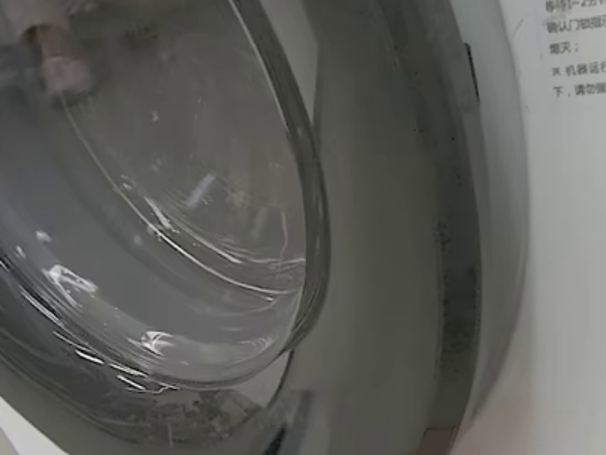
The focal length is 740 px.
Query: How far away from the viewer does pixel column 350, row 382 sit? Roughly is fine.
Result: Approx. 32 cm.
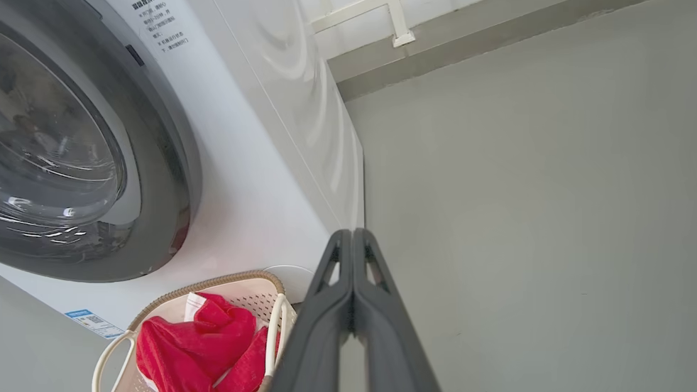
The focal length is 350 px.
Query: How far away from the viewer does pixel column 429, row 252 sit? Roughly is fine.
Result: Approx. 64 cm.
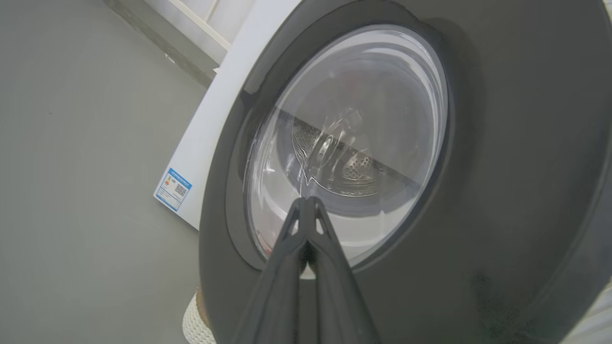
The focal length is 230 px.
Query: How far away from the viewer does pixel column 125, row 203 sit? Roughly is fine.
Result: Approx. 54 cm.
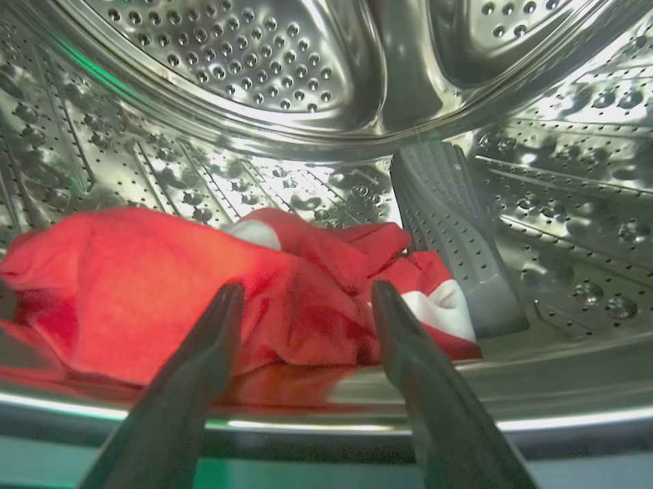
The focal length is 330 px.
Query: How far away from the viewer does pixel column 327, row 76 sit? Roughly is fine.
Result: Approx. 29 cm.
